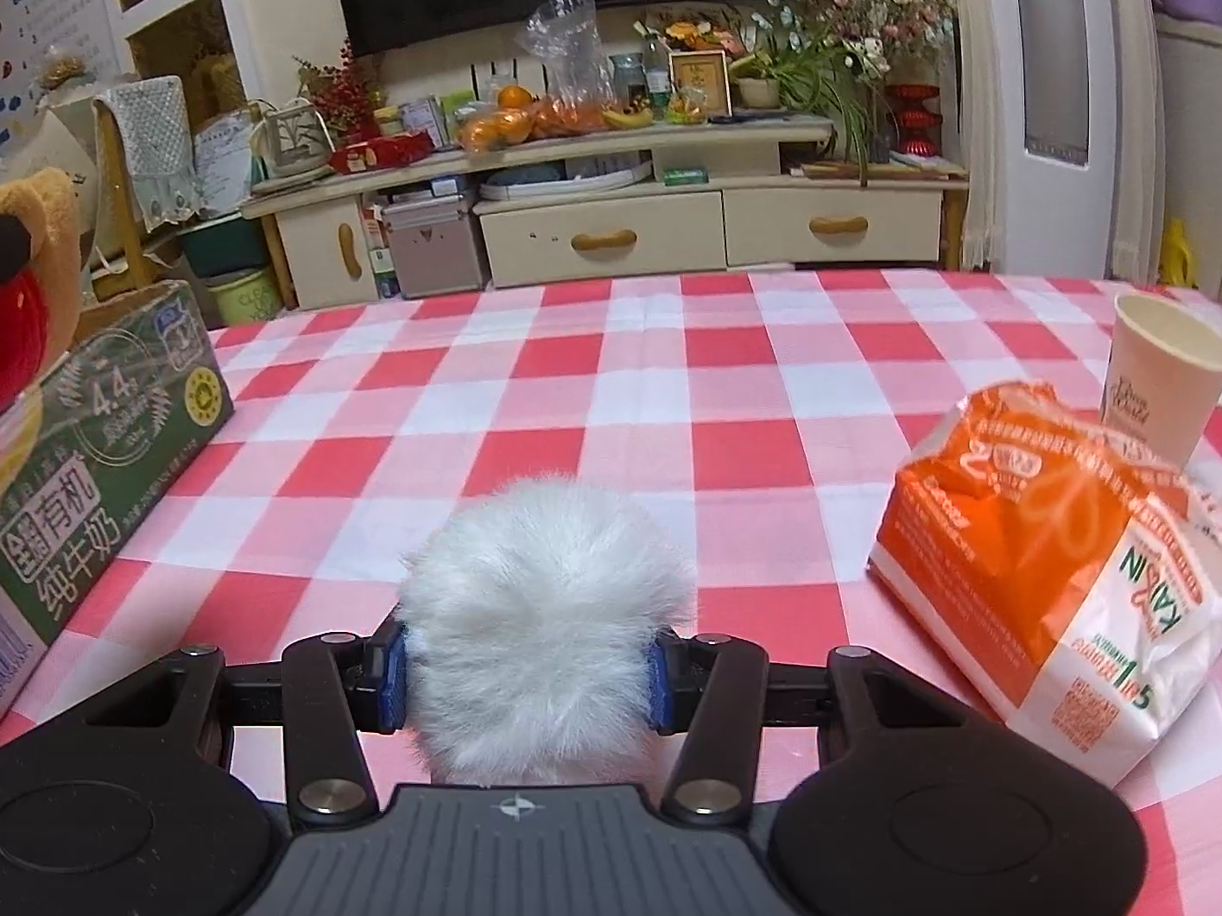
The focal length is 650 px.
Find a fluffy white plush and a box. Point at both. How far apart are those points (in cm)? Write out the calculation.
Fluffy white plush: pixel (541, 598), depth ≈ 11.6 cm
Box: pixel (67, 460), depth ≈ 26.5 cm
Offset in the image plane ≈ 23.4 cm
Depth offset = 26.5 - 11.6 = 14.9 cm
Distance = √(offset in the image plane² + depth offset²) = √(23.4² + 14.9²) = 27.7 cm
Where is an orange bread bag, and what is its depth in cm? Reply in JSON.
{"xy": [1060, 564], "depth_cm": 12.4}
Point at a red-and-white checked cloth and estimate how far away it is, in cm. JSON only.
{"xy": [646, 374], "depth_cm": 36.1}
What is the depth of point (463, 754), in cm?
10.9
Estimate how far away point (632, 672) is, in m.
0.11
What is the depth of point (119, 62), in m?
1.46
